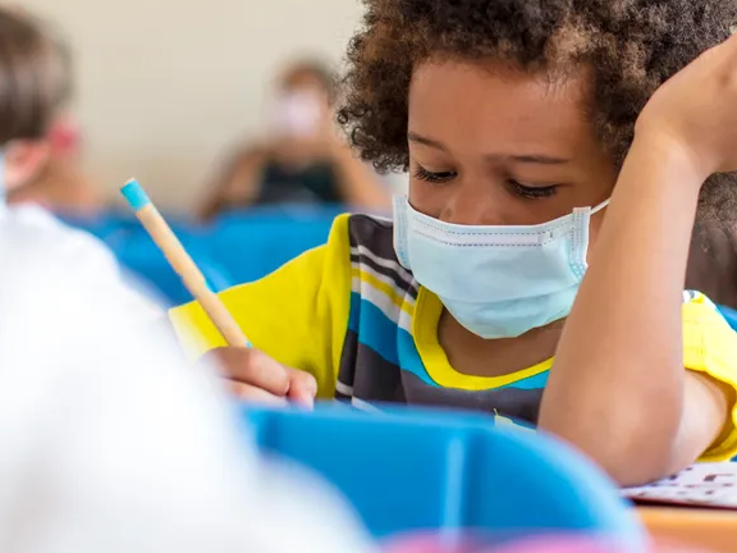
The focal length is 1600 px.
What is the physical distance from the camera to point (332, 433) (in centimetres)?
70

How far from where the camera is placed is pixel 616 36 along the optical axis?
1.25 metres

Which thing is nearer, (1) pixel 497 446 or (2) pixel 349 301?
(1) pixel 497 446

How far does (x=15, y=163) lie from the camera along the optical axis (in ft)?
7.45

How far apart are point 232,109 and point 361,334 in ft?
13.7

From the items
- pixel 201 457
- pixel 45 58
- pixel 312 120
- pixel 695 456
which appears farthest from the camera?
pixel 312 120

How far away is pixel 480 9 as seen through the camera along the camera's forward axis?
4.09 ft

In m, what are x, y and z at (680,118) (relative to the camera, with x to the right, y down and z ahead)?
(0.22, -0.11, 1.14)

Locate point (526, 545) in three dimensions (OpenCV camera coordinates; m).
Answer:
(0.04, 0.08, 0.45)

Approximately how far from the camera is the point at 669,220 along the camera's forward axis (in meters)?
1.11

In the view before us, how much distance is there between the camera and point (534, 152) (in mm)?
1217

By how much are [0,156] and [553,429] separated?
1.30 metres

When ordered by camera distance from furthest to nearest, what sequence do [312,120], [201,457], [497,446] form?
[312,120]
[497,446]
[201,457]

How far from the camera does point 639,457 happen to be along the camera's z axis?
1102 mm

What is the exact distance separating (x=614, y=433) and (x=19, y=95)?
143cm

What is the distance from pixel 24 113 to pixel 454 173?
118 centimetres

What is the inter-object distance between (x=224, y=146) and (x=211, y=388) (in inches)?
203

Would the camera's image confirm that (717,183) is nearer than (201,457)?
No

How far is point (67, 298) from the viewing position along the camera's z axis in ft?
1.14

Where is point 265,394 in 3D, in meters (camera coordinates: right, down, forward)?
(-0.07, 0.08, 1.09)

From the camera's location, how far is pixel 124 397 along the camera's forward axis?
33 centimetres

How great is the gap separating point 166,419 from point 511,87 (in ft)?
2.97

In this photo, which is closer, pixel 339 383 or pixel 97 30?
pixel 339 383
